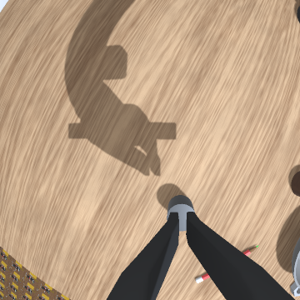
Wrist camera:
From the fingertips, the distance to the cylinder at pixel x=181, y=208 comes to 0.058 m.
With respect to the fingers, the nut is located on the right.
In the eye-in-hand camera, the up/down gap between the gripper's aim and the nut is 0.168 m down.
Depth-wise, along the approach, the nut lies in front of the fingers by 0.078 m.
